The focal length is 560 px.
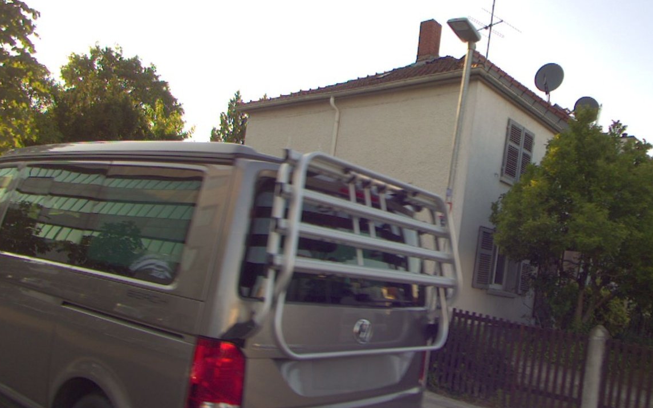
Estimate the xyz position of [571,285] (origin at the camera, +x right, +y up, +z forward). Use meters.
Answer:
(4.87, -1.55, 10.60)

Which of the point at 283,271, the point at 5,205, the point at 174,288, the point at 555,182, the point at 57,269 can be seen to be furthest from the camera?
the point at 555,182

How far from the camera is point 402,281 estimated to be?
3.08 metres

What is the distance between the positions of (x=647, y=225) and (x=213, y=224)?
29.6ft

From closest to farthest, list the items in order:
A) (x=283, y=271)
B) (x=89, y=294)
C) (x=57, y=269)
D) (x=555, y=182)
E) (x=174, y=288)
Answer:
(x=283, y=271), (x=174, y=288), (x=89, y=294), (x=57, y=269), (x=555, y=182)

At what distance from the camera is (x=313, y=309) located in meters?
2.63

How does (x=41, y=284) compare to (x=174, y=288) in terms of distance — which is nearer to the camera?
(x=174, y=288)

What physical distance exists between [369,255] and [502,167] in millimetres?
10885

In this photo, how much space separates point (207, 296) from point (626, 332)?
12.5m

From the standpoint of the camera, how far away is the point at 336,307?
2765 millimetres

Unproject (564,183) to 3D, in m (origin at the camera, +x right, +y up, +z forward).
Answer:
(4.37, 0.38, 9.98)

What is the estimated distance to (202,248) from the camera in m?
2.58

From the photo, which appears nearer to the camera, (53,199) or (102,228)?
(102,228)

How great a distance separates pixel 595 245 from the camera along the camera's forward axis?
8808mm

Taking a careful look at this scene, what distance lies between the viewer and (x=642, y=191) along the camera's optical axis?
929 cm

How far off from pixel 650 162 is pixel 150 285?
9092 millimetres

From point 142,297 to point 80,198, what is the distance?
1013mm

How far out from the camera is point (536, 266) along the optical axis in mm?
11712

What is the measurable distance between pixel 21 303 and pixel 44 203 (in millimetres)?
592

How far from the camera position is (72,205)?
3.50 metres

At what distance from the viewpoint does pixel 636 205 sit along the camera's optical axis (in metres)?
9.26

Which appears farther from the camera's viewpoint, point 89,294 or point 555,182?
point 555,182

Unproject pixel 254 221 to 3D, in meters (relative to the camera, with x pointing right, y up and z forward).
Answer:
(-0.31, -0.08, 2.50)
